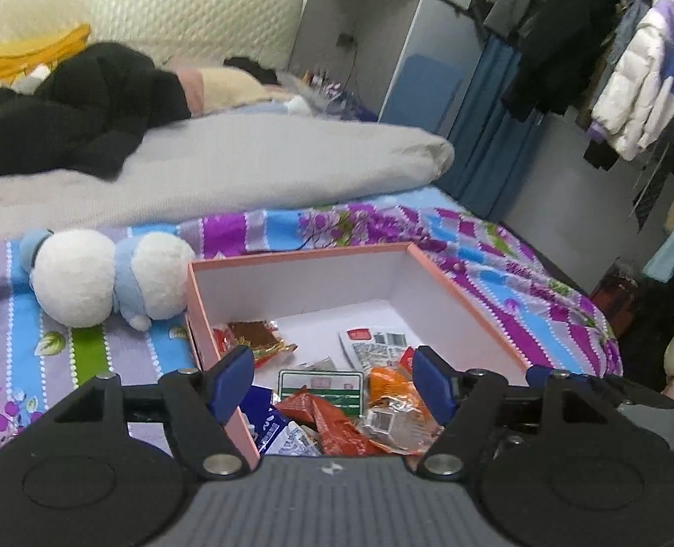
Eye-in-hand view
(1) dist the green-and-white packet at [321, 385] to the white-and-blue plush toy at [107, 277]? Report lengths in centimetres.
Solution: 28.9
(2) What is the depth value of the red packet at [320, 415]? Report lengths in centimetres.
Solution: 36.5
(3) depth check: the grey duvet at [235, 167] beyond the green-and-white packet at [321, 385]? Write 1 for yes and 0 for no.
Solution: 1
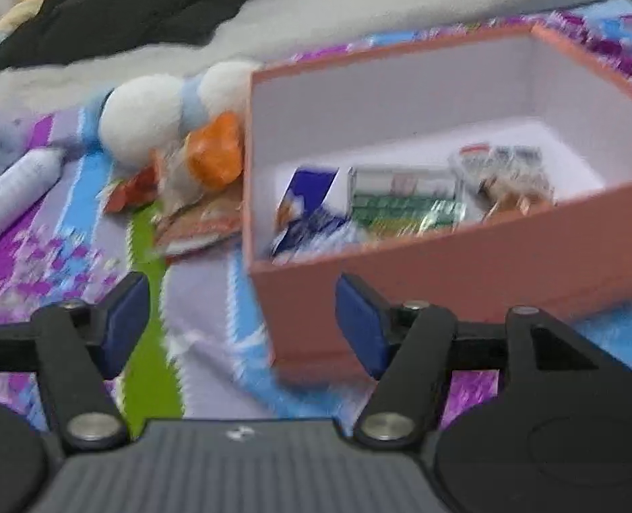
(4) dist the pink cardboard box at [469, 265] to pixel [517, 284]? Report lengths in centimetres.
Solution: 4.4
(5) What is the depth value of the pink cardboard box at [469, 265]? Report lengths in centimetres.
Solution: 28.3
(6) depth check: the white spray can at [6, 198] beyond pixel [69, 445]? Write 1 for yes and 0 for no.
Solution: 1
